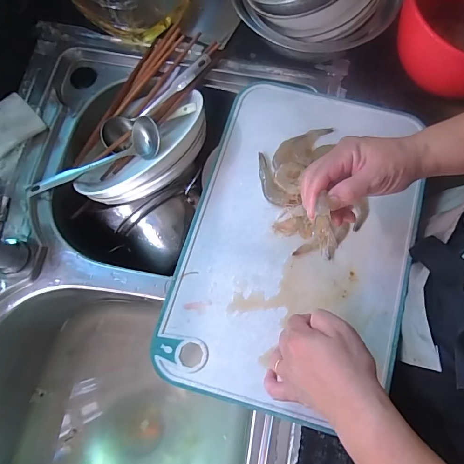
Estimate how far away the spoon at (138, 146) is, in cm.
48.5
